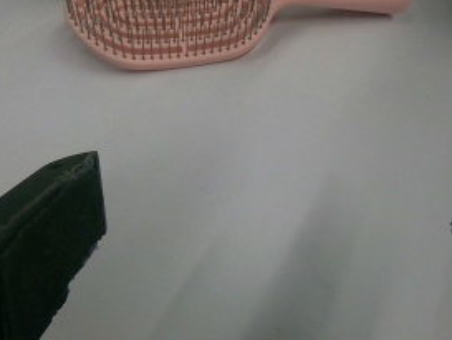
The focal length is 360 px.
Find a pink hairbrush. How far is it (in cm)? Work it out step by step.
Location: (177, 15)
Opposite edges: (66, 18), (407, 4)
Span in the image = sqrt((407 - 66)^2 + (18 - 4)^2) = 341 px
Actual span ≈ 22.2 cm
Distance = focal length * actual span / span in the image = 360 * 22.2 / 341 = 23.4 cm
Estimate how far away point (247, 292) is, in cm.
13.6
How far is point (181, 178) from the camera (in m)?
0.16
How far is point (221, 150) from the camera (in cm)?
17.6
